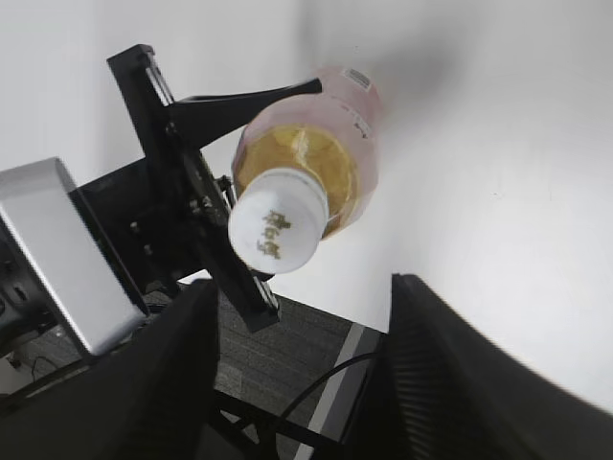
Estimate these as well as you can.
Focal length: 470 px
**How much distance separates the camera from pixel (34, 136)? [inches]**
Approximately 22.5 in.

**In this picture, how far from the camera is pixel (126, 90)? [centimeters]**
Estimated at 22.5 cm.

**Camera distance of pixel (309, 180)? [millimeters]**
That's 162 mm.

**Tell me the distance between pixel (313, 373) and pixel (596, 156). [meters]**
Roughly 1.155 m in a straight line.

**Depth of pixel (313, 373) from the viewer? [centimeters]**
It's 132.9 cm away.

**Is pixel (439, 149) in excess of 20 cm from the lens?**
yes

